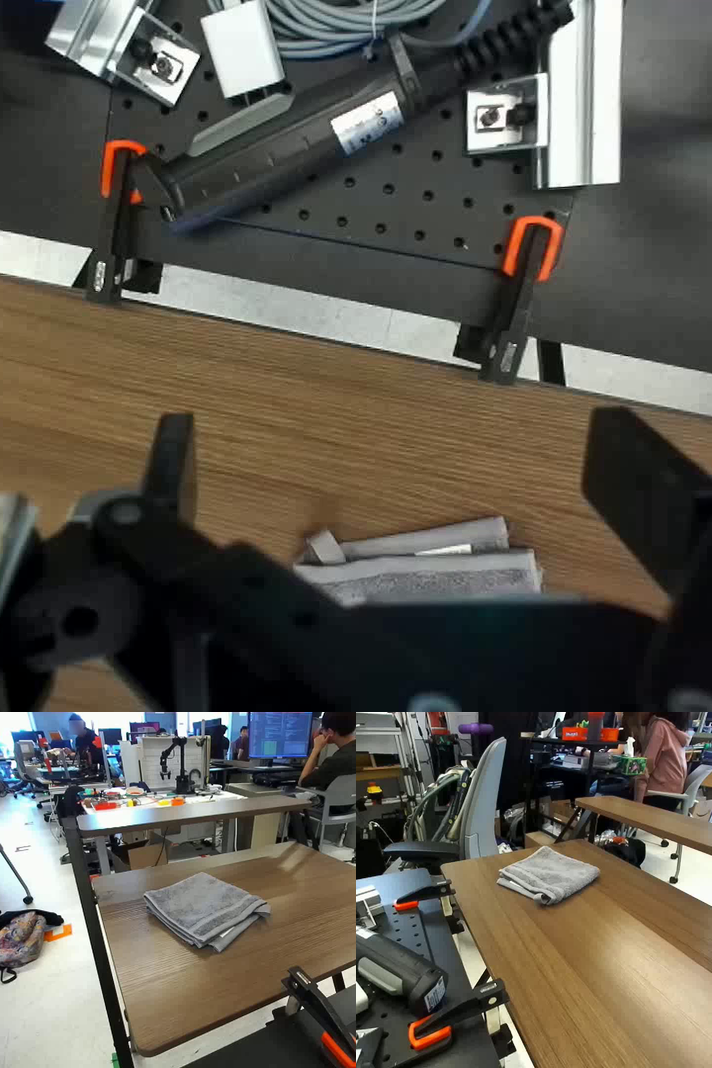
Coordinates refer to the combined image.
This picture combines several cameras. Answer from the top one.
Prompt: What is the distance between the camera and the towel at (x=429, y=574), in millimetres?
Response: 543 mm

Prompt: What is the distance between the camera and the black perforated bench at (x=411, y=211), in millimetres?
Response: 498 mm

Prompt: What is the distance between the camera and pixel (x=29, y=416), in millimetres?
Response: 536 mm

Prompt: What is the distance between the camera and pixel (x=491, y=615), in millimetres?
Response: 94 mm

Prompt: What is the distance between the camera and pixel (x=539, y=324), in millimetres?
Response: 515 mm

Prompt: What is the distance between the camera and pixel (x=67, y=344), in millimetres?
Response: 524 mm

